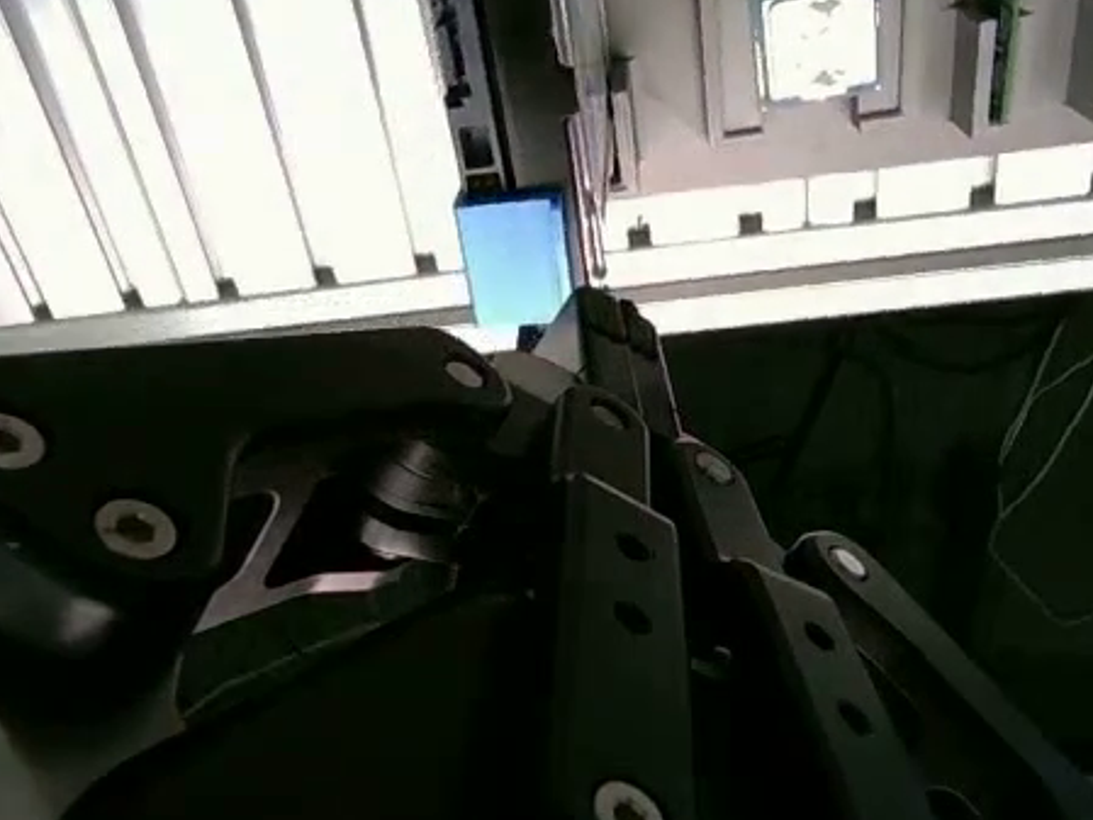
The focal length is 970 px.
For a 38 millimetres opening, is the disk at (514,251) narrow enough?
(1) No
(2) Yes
(2) Yes
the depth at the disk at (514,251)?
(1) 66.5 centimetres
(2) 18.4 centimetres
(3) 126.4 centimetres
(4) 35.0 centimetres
(2) 18.4 centimetres
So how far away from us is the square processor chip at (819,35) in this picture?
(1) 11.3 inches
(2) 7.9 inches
(1) 11.3 inches
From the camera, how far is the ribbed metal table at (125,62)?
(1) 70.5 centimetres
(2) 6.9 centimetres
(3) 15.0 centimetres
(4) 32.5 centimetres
(4) 32.5 centimetres
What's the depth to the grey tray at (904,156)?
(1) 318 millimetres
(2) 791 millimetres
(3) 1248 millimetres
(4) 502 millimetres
(1) 318 millimetres
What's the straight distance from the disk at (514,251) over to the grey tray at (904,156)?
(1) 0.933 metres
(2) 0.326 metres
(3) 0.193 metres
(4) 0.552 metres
(3) 0.193 metres
